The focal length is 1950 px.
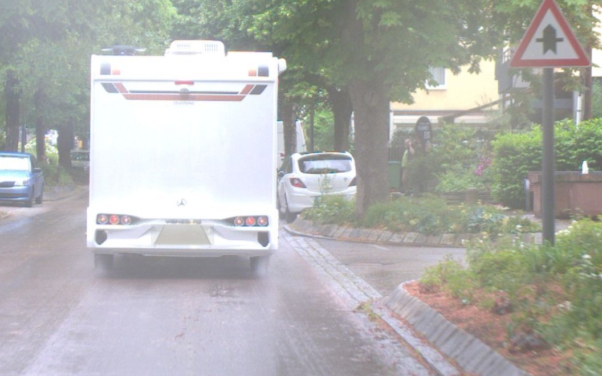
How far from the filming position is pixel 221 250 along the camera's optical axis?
22.4 m

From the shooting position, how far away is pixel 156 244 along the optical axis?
73.4ft

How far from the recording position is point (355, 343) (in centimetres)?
1549

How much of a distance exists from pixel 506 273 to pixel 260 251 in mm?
4810

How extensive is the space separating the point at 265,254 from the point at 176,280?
1072mm

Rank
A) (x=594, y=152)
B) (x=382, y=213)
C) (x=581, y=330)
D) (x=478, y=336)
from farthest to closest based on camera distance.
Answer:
(x=594, y=152) > (x=382, y=213) > (x=478, y=336) > (x=581, y=330)

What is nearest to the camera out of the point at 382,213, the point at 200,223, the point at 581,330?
the point at 581,330

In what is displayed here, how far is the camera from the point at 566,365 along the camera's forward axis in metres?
12.1

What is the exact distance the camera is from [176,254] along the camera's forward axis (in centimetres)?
2238

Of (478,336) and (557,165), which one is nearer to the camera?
(478,336)

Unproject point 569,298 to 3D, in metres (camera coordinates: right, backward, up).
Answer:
(2.10, -15.42, -0.86)

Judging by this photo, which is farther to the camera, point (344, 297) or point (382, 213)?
point (382, 213)

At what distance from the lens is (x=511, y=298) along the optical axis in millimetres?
16555

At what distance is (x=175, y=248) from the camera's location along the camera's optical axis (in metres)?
22.4

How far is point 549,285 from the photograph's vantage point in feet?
51.4

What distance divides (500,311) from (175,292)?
7.49m

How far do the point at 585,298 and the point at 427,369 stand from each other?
152 centimetres

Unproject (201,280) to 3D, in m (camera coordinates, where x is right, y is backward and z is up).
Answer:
(-1.14, -22.50, -1.06)

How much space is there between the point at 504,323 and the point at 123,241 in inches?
333

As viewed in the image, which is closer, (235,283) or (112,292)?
(112,292)

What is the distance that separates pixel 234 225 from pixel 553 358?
404 inches

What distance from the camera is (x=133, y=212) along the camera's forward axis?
22.4 meters

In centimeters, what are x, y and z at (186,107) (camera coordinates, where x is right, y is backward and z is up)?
(-131, -2243, 92)
